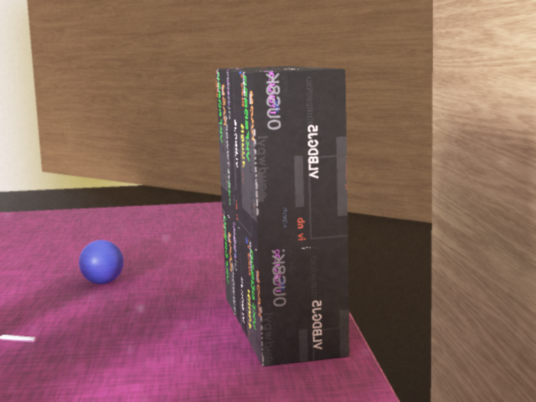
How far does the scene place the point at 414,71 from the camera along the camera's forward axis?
3.598m

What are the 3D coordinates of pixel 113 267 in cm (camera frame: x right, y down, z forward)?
(-13.7, 5.9, 70.4)

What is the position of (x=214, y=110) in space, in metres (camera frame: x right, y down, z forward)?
(-0.299, -0.512, 4.474)

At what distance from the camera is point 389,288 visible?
269.5 cm

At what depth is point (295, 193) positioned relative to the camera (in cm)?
50.2

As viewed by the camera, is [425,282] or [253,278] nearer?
[253,278]

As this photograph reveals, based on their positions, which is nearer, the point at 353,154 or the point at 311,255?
the point at 311,255

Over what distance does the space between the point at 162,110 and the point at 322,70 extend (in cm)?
435.2

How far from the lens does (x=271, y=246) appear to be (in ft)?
1.658

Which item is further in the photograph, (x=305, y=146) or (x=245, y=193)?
(x=245, y=193)

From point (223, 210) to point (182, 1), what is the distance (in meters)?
4.051

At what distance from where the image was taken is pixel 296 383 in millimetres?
492

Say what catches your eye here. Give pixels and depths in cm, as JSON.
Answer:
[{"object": "box", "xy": [286, 209], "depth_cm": 50.3}]

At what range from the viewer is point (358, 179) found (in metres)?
3.897

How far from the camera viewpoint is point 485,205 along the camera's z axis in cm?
91.1

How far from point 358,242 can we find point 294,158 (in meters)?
2.877

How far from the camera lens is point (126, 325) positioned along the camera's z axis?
1.994 feet

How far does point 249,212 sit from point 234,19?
12.698 feet
